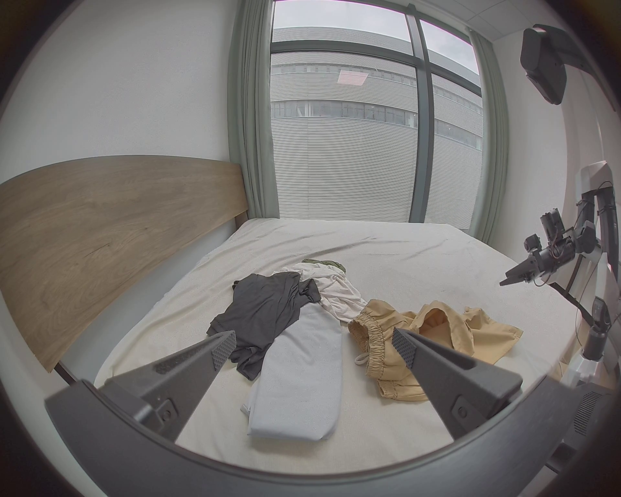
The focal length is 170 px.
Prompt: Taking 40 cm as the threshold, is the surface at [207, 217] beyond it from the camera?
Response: Yes

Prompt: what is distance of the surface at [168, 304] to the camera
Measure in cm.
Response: 40.9

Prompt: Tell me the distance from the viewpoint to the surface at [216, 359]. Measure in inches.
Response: 2.7

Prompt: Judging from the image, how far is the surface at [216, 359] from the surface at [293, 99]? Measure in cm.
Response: 172.2

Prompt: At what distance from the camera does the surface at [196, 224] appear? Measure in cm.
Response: 70.4

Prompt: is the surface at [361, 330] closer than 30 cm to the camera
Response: No

